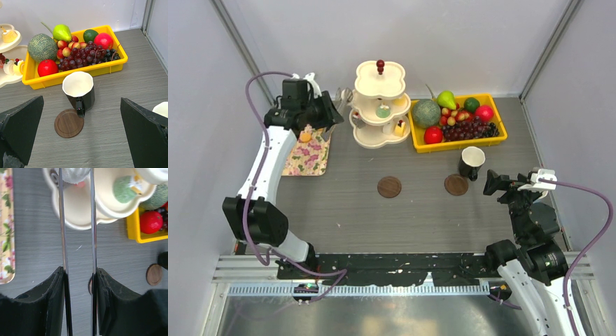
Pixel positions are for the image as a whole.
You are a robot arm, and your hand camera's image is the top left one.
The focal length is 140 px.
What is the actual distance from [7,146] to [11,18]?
715mm

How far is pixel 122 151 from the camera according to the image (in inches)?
13.54

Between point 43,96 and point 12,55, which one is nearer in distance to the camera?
point 43,96

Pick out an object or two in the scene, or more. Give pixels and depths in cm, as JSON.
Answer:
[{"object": "black mug", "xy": [78, 89], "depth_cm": 37.8}]

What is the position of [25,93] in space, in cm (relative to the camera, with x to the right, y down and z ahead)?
(-21.9, 3.6, 51.0)

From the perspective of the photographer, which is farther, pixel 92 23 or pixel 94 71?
pixel 92 23

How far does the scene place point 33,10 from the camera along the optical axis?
614 mm

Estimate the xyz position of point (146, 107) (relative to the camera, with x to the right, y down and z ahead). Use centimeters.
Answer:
(18.8, 7.0, 40.8)

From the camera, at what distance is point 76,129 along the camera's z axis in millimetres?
390

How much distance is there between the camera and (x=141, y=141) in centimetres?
9.5

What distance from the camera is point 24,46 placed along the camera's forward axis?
655 millimetres

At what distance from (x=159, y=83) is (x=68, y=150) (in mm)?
355

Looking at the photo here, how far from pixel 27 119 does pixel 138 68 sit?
476mm

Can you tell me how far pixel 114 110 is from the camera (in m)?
0.42

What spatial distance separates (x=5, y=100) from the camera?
504mm

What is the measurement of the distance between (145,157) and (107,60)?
432 millimetres

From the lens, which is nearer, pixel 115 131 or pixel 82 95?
pixel 82 95

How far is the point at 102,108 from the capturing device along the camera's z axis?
427mm
